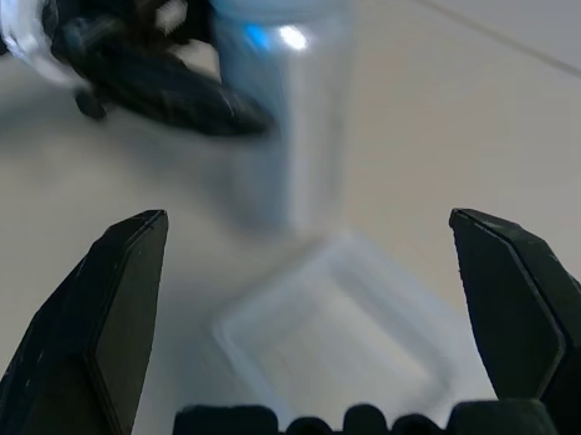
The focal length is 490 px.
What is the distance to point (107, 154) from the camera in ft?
1.296

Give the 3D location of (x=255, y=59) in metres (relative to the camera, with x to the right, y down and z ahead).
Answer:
(-0.016, -0.074, 0.225)

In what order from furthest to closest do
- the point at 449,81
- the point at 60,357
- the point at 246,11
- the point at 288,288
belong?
the point at 449,81 → the point at 288,288 → the point at 246,11 → the point at 60,357

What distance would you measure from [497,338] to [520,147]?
0.352 meters

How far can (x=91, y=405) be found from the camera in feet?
0.270

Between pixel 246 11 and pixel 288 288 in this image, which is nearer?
pixel 246 11

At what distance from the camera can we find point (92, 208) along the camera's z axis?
355mm

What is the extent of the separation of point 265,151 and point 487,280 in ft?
0.555

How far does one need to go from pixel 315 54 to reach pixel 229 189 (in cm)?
16.6

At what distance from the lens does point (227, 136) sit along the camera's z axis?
0.731 feet

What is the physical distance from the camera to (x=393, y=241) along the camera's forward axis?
334 millimetres

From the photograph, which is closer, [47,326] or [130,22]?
[47,326]

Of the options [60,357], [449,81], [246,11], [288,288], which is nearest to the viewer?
[60,357]

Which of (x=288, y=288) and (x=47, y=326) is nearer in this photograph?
(x=47, y=326)

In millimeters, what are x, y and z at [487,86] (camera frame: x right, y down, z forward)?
(188, -126, 470)

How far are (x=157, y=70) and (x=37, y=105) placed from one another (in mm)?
280

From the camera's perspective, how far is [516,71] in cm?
48.7

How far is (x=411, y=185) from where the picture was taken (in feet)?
1.240

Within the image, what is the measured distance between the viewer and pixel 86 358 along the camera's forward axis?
0.076 meters

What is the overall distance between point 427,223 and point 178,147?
206 millimetres

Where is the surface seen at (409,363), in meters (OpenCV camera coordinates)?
(0.066, 0.081, 0.280)

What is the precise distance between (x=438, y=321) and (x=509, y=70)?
1.029 ft

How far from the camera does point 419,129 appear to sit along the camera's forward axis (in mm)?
425
